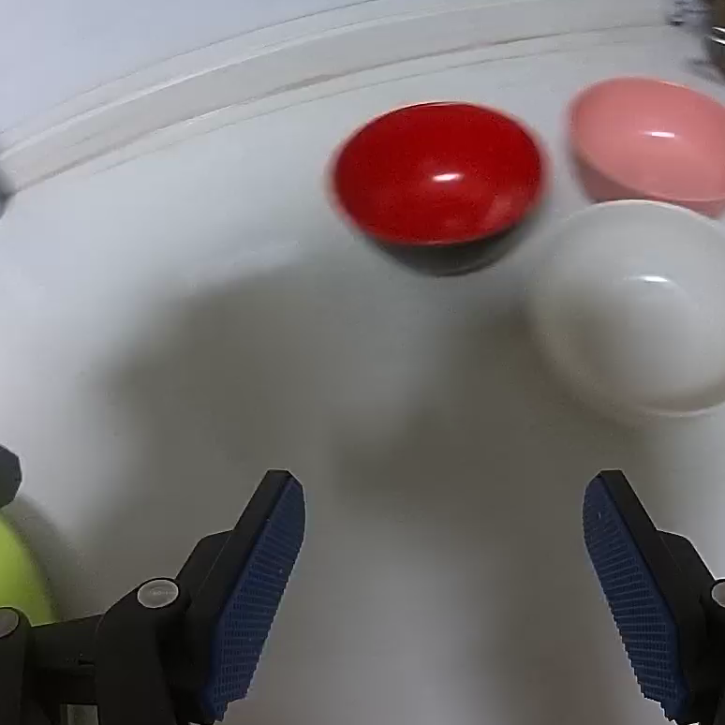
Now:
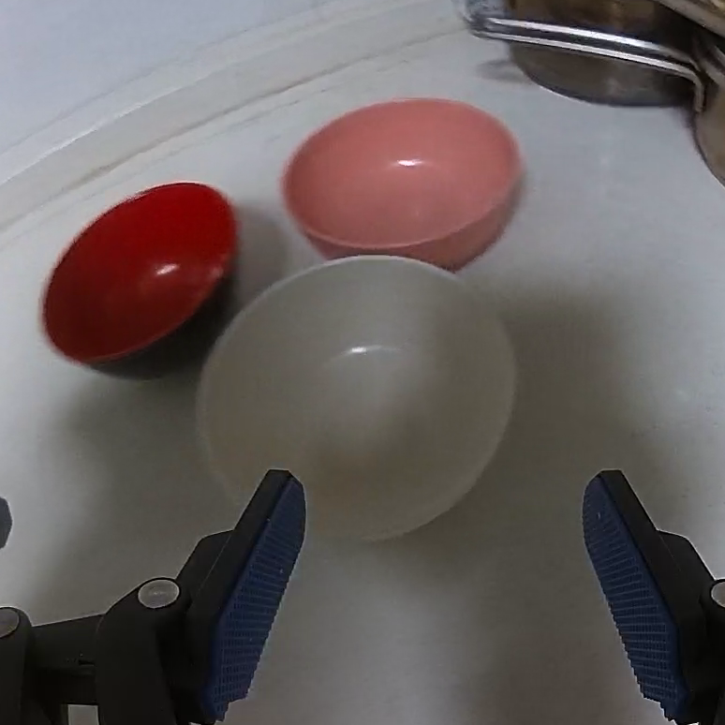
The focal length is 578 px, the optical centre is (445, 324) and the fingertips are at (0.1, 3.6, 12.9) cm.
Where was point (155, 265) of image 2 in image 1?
[451, 168]
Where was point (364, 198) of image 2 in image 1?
[626, 154]
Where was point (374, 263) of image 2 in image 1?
[666, 209]
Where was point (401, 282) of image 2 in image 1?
[685, 229]
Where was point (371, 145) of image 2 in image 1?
[632, 111]
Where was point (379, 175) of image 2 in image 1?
[638, 138]
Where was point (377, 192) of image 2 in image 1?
[635, 152]
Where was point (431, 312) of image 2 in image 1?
[703, 260]
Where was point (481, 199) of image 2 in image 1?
[722, 178]
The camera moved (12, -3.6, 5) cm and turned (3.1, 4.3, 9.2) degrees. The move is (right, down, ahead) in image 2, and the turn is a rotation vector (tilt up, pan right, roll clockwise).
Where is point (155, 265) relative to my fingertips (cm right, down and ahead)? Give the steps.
Same point in image 1: (451, 168)
Lens distortion: too large to triangulate
Estimated depth ~ 30.7 cm
Right of the camera ~ -17.0 cm
Down from the camera ~ -3.4 cm
From the fingertips = (right, down, depth) - fingertips = (-17.0, -3.4, 30.7) - (0.1, 3.6, 12.9) = (-17.1, -7.0, 17.8) cm
Between the fingers? no
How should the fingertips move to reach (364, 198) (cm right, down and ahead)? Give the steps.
Same point in image 1: (626, 154)
Lens distortion: noticeable, but triangulation still works here
Corrected for the turn = (626, 154) rotated by (-3.1, -4.3, -9.2) degrees = (551, 168)
Parallax in x = 551 - 364 = 187 px
Pixels from centre = 551 - 445 = 106 px
Depth = (focal length * move right - pixels from centre * move ahead) / parallax = (578 * 12 - 106 * 5) / 187 = (6936 - 530) / 187 = 6406 / 187 = 34.3 cm
Right of the camera ~ -4.9 cm
Down from the camera ~ -7.7 cm
From the fingertips = (right, down, depth) - fingertips = (-4.9, -7.7, 34.3) - (0.1, 3.6, 12.9) = (-5.0, -11.3, 21.4) cm
Between the fingers? no
